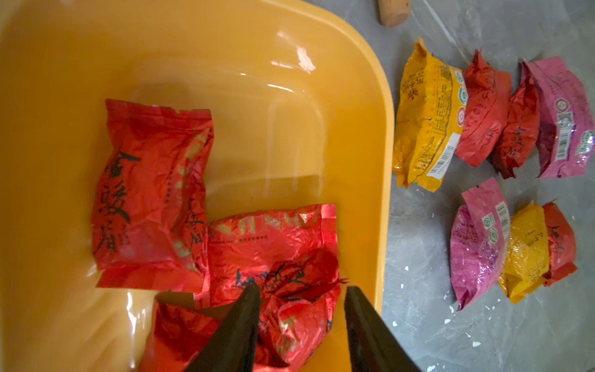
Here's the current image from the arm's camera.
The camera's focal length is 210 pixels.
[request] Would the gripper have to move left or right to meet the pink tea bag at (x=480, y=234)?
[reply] right
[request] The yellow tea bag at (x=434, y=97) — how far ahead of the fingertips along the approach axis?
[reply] 10.9 centimeters
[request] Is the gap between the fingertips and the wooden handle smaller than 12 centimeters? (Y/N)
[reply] N
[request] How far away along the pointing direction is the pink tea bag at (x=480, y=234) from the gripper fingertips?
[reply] 9.3 centimeters
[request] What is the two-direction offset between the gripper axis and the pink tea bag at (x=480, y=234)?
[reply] 17.5 centimeters right, 4.5 centimeters down
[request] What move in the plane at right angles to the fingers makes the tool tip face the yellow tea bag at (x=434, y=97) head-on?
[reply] 10.7 centimeters right, 6.9 centimeters up
